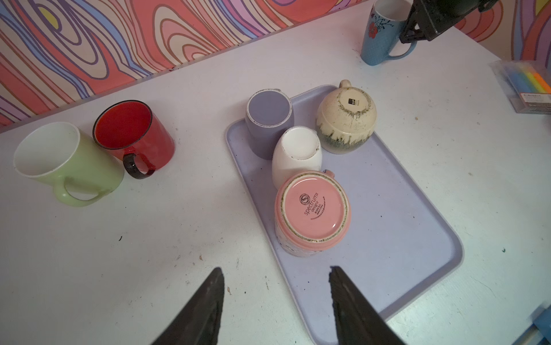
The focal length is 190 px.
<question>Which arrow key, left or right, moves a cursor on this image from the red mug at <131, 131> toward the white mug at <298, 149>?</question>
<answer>right</answer>
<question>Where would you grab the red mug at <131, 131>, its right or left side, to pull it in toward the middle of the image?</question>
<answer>right</answer>
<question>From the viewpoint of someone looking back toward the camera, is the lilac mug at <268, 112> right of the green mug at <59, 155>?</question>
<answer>no</answer>
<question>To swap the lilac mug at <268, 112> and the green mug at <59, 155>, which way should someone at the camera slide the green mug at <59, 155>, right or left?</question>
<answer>right</answer>
